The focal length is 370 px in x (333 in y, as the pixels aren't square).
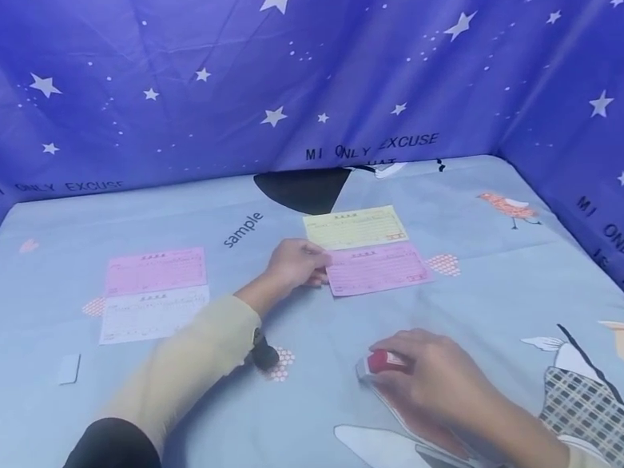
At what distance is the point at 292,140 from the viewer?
697mm

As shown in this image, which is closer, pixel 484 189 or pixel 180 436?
pixel 180 436

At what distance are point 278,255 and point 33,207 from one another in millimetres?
536

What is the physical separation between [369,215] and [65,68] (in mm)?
543

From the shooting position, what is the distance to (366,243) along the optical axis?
656mm

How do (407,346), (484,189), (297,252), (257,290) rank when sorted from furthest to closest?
(484,189), (297,252), (257,290), (407,346)

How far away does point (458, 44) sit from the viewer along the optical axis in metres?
0.576

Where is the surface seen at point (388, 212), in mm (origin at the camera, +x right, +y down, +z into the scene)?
(134, -43, 702)

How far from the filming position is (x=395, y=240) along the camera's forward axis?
668mm

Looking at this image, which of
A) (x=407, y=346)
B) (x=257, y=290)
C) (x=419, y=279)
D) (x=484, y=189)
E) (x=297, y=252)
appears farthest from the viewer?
(x=484, y=189)

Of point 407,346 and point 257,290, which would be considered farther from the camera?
point 257,290

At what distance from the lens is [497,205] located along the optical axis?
713mm

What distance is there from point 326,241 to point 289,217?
8.8 centimetres

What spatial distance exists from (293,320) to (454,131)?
19.31 inches

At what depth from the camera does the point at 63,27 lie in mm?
393

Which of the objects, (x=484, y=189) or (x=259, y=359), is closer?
(x=259, y=359)

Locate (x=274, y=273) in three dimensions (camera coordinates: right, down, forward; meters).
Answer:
(-0.052, 0.060, 0.510)

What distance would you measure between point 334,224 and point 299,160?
16.5 cm

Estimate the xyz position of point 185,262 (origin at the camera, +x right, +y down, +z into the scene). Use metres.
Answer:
(-0.217, 0.055, 0.616)

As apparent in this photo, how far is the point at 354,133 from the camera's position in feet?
2.300

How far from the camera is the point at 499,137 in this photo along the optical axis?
79.1cm

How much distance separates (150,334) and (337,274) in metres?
0.306

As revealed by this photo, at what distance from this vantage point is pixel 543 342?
577 mm
